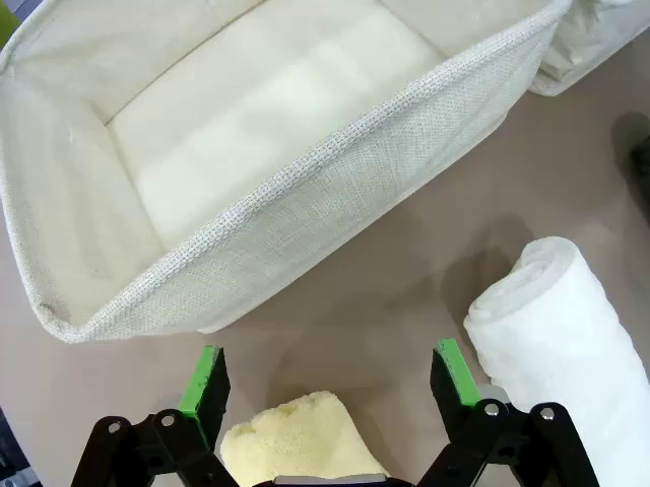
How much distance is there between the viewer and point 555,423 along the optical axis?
0.078 metres

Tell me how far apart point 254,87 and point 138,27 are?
0.109 m

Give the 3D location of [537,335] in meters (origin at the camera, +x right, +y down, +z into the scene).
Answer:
(0.108, 0.043, 0.160)

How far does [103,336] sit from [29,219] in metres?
0.081

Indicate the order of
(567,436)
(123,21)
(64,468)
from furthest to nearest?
(64,468), (123,21), (567,436)

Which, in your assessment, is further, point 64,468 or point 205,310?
point 64,468

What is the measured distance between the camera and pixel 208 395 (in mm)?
107

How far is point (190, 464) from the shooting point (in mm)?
73

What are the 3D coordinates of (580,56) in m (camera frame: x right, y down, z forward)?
(0.176, -0.133, 0.183)

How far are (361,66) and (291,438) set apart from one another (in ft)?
0.830

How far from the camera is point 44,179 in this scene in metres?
0.167

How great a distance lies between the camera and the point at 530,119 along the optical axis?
237 mm

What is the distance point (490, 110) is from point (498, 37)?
0.059 m

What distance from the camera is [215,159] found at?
0.259 metres

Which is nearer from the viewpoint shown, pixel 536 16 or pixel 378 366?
pixel 536 16

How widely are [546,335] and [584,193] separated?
138mm

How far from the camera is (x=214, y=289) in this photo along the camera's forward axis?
0.507ft

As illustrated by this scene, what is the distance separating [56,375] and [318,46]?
0.376 metres

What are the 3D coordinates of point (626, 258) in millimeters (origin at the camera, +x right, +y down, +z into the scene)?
(234, 7, 216)

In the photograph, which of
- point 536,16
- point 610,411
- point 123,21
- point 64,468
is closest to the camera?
point 536,16

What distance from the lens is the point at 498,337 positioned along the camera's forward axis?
17.7 centimetres

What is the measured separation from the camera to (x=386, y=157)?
0.137 meters

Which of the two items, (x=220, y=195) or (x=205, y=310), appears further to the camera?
(x=220, y=195)
